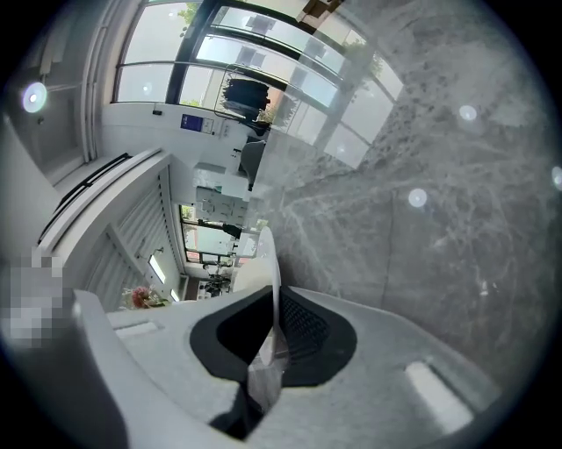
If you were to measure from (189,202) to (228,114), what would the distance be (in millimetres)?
2343

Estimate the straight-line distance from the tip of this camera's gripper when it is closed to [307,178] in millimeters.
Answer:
112

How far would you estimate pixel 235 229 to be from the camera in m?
3.74

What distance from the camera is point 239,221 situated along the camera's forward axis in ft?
11.01

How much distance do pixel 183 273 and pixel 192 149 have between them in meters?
5.13

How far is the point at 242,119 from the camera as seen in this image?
218.4 centimetres

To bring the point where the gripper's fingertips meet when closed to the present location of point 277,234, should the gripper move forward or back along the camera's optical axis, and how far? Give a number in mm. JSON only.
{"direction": "forward", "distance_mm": 78}

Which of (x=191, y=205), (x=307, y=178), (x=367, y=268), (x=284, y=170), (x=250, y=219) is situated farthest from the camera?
(x=191, y=205)

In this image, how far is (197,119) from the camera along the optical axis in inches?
77.14

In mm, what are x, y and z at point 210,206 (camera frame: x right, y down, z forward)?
(-1586, -374, 2906)

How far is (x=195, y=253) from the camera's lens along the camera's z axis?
4851 millimetres

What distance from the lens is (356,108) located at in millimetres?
79

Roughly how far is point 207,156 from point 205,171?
39.1cm

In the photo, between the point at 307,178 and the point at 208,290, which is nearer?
the point at 307,178

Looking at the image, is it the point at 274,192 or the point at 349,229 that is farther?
the point at 274,192

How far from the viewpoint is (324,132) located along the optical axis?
0.12m

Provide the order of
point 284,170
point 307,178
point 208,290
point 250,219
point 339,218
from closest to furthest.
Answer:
1. point 339,218
2. point 307,178
3. point 284,170
4. point 250,219
5. point 208,290

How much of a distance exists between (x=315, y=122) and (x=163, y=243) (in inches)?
188.78

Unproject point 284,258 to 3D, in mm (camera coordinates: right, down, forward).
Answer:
(7, 41, 147)

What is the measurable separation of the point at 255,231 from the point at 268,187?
102 millimetres

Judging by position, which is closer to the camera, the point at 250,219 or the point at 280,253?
the point at 280,253

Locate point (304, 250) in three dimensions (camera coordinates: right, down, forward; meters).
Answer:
(0.024, 0.026, 0.121)

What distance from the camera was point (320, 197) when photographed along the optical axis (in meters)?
0.11

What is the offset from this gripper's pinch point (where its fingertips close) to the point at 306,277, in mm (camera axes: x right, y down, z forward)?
(32, -4, 5)

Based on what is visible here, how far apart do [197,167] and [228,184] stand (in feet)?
2.57

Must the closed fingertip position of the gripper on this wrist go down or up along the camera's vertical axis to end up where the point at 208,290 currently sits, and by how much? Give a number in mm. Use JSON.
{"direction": "down", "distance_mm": 2748}

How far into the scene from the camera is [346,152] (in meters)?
0.09
